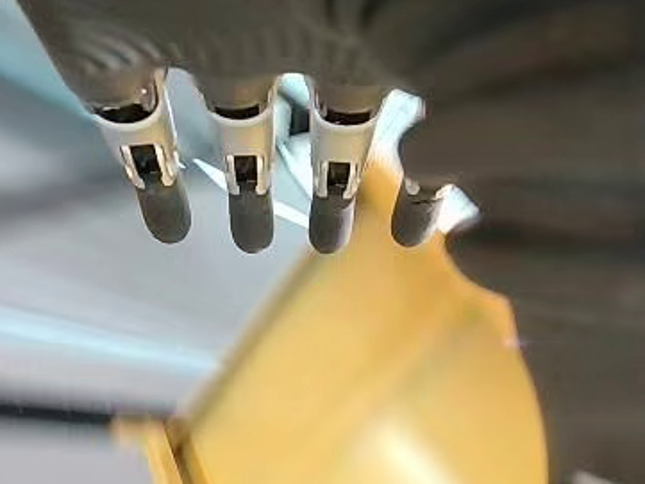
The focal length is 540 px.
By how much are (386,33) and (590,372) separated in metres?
0.048

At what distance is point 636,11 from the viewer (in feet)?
0.161

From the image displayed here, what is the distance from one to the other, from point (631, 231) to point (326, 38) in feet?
0.144

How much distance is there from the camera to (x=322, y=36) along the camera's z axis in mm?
74

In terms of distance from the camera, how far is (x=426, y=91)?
68mm

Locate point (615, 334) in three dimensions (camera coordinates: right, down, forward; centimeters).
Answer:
(3.4, 1.1, 6.3)

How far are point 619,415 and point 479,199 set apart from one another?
3.3cm

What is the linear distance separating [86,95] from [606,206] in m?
0.084

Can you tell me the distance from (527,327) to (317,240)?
12.7 centimetres

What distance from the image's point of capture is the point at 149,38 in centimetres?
7.9

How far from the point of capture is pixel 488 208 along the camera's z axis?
0.232 feet

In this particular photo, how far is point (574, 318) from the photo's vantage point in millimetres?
66

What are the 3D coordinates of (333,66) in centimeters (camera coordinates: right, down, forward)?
(0.1, -2.5, 8.4)

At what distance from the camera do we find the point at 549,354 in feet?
0.236

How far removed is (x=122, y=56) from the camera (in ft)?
0.272

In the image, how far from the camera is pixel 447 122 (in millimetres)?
67

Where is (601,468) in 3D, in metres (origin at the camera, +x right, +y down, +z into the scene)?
(0.039, 0.032, 0.072)
